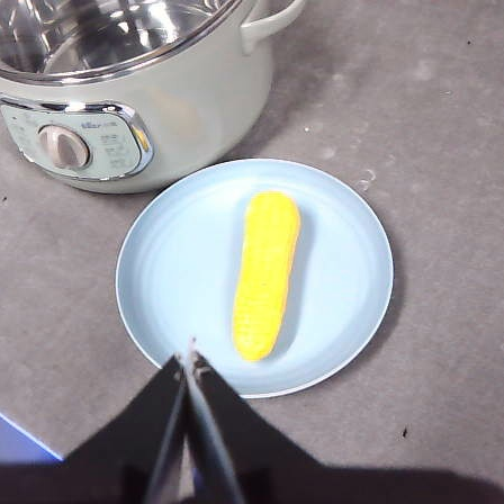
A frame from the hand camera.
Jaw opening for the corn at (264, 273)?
0.04m

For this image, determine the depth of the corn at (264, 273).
0.35m

